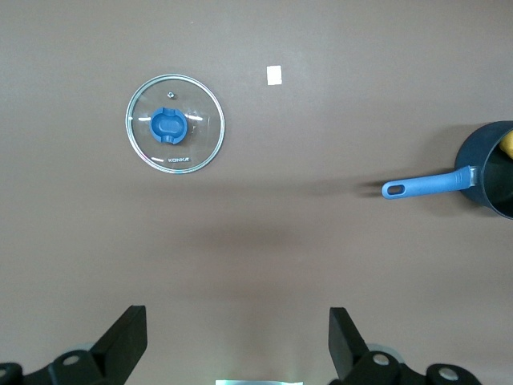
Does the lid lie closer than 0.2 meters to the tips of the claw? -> no
